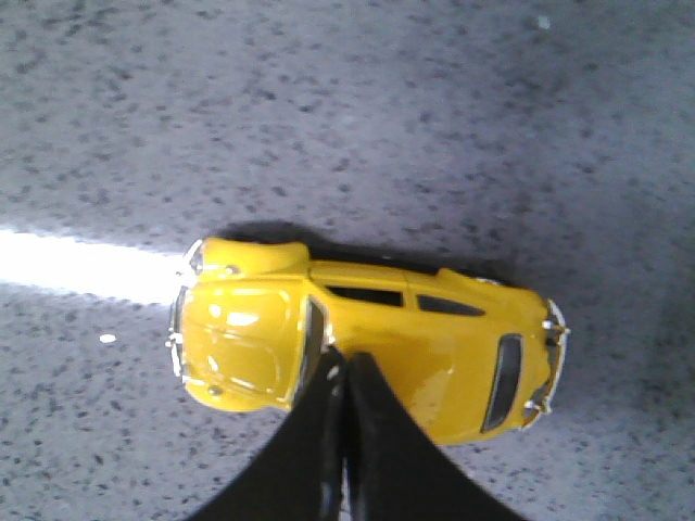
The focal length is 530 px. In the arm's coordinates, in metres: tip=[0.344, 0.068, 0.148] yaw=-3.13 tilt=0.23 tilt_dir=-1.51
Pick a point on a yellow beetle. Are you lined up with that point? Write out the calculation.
Yellow beetle: at (467, 350)
Spot straight below the gripper: (354, 339)
Offset right in the image ≈ 0.027 m
Offset up in the image ≈ 0.006 m (as if seen from straight overhead; perspective puts the point's pixel below the landing spot)
Image right, in the arm's axes = (cos(yaw), sin(yaw)) = (cos(-3.13), sin(-3.13)) = (-1.000, -0.012)
Image up, in the arm's axes = (-sin(yaw), cos(yaw)) = (0.012, -1.000)
Move = offset right · image right + offset up · image up = 0.027 · (-1.000, -0.012) + 0.006 · (0.012, -1.000) = (-0.027, -0.006) m
Goal = tip + move = (0.344, 0.068) + (-0.027, -0.006) = (0.317, 0.062) m
Length of the move = √((-0.027)² + (-0.006)²) = 0.028 m
Lined up (within 0.02 m)? 0.028 ≥ 0.02, so no
